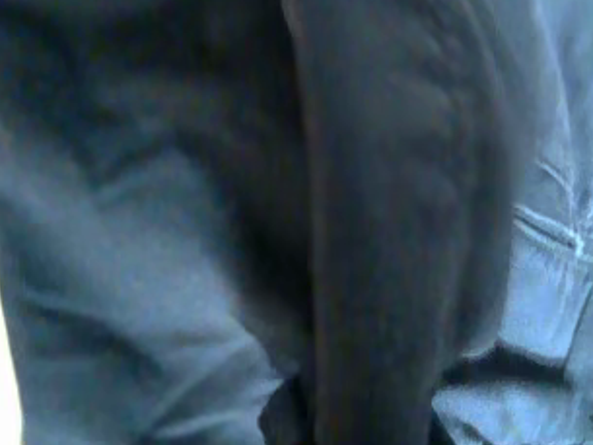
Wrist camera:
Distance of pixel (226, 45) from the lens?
5.9 in
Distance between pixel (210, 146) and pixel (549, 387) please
5.5 in
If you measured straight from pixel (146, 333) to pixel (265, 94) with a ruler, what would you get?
2.6 in
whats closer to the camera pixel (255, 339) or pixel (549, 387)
pixel (255, 339)
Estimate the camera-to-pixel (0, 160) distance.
5.9 in
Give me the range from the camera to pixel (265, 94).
6.0 in
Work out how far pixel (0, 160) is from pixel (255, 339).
2.9 in
